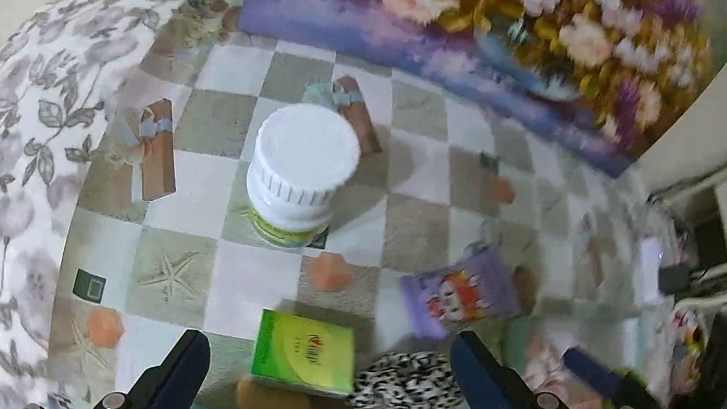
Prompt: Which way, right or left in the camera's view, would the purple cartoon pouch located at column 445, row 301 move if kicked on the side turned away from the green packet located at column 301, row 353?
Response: left

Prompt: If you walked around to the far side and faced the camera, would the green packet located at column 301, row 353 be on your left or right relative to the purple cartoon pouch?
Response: right

